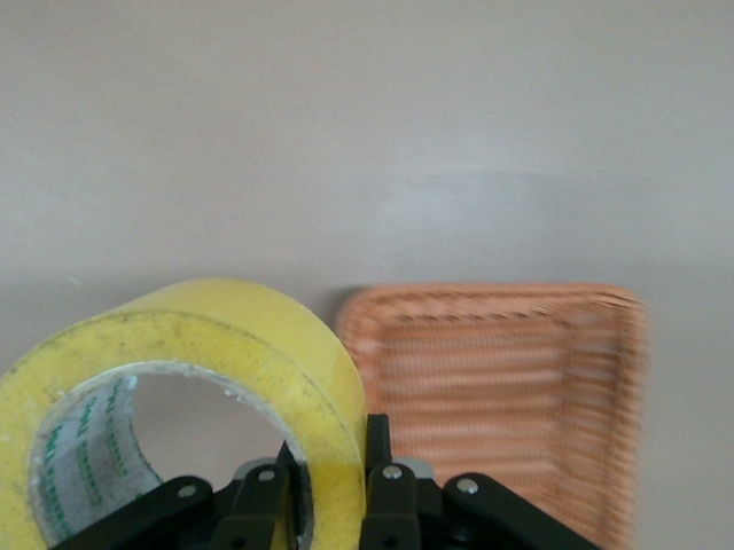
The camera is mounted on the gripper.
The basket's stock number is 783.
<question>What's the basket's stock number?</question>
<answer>It's 783.</answer>
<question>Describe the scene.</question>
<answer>A black gripper is holding a roll of yellow tape at the lower left of the view. To its right, an orange-brown woven basket sits on a plain grey surface. The rest of the surface in view is mostly empty.</answer>
<question>Estimate the distance between the camera and pixel column 49, row 455.</question>
<answer>4.5 inches</answer>
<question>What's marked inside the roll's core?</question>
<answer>Green printed text repeats on the pale inner surface of the core.</answer>
<question>What's the spatial distance between the basket @ column 505, row 389 and the tape @ column 229, row 367?</question>
<answer>13.4 inches</answer>
<question>the tape @ column 229, row 367 vs pixel column 671, row 449, which is further away</question>
<answer>Pixel column 671, row 449</answer>
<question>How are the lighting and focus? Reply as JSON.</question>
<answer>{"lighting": "soft and slightly dim", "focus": "a little soft"}</answer>
<question>Need depth of the basket @ column 505, row 389 from the camera.</question>
<answer>15.7 inches</answer>
